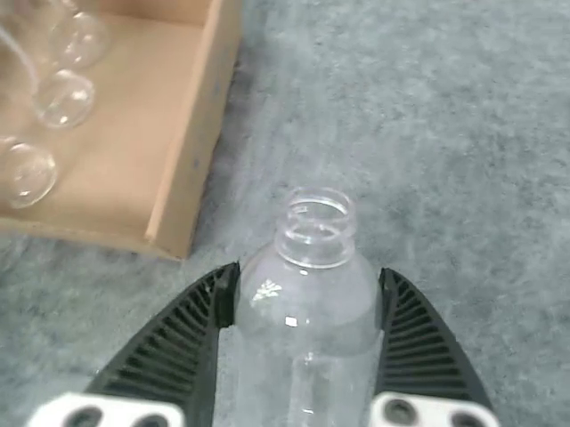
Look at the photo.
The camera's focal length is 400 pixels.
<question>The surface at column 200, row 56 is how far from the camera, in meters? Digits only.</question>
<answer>0.200</answer>
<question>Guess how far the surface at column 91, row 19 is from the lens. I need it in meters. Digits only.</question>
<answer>0.266</answer>
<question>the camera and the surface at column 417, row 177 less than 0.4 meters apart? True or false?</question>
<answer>True.</answer>
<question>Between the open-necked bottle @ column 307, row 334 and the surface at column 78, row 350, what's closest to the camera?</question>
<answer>open-necked bottle @ column 307, row 334</answer>
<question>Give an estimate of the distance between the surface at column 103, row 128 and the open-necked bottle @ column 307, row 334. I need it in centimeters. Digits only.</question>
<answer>20.0</answer>
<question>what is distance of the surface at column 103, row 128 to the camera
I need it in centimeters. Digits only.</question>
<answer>25.1</answer>
